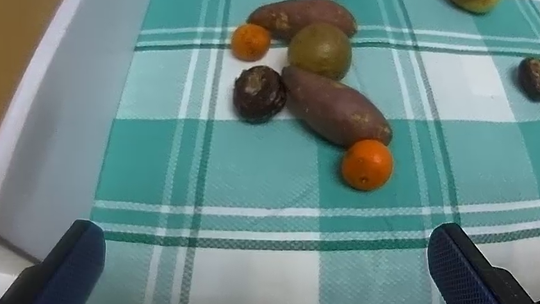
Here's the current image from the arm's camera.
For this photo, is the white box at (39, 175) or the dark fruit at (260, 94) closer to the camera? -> white box
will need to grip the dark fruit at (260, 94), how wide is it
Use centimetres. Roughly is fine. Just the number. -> 4
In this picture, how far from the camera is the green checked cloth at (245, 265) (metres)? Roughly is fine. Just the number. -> 0.23
